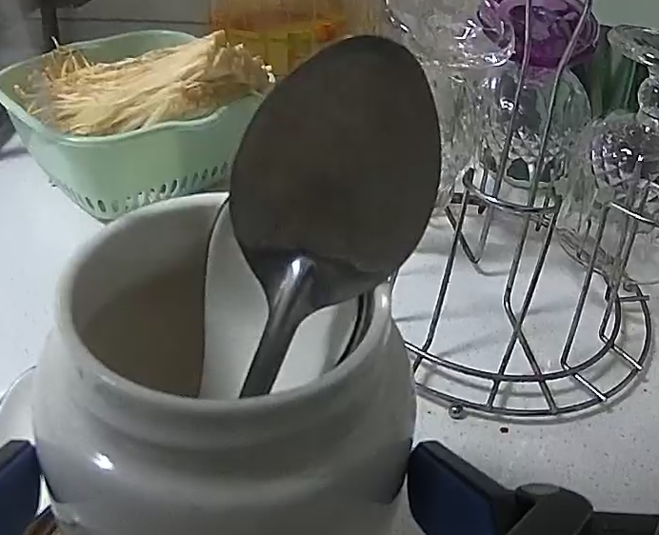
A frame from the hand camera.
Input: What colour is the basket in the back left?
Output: The basket is light green.
Input: How much more distant from the viewpoint is point <335, 347> than point <172, 480>?
Output: 2.8 centimeters
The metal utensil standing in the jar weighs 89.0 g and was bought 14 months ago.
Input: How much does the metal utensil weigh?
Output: The metal utensil weighs 89.0 g.
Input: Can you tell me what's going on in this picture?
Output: A gripper holds a white jar with a metal utensil standing in it, on a pale speckled counter with a green basket of dry, pale yellow strands and a wire rack of clear glassware behind.
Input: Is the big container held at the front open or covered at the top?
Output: Open at the top
